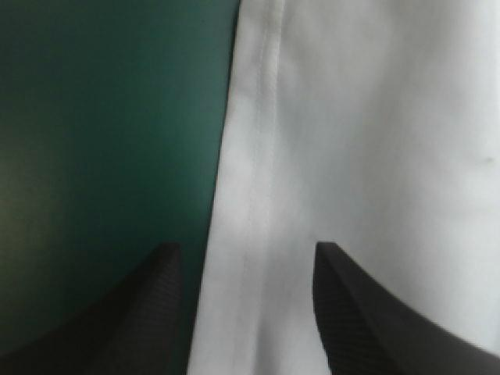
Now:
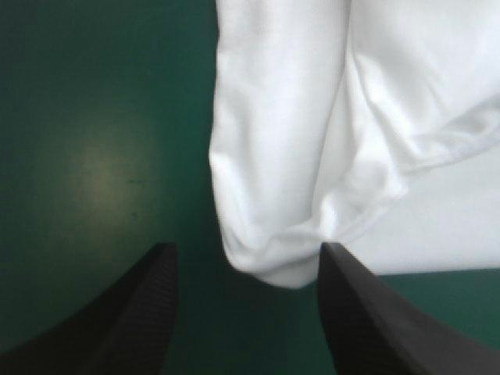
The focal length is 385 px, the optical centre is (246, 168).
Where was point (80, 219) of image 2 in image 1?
out of view
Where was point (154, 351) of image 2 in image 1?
on the gripper
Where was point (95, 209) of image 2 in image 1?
out of view
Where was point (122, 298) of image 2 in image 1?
on the gripper
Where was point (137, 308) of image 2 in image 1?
on the gripper
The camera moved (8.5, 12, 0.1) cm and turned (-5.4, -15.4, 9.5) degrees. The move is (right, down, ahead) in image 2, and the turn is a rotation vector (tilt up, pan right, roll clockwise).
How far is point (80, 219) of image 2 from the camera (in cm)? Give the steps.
Same point in image 1: out of view, so can't triangulate
Depth ≈ 15.7 cm
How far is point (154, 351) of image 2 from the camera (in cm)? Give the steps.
Same point in image 1: it moves with the camera, so can't triangulate
Depth ≈ 9.5 cm
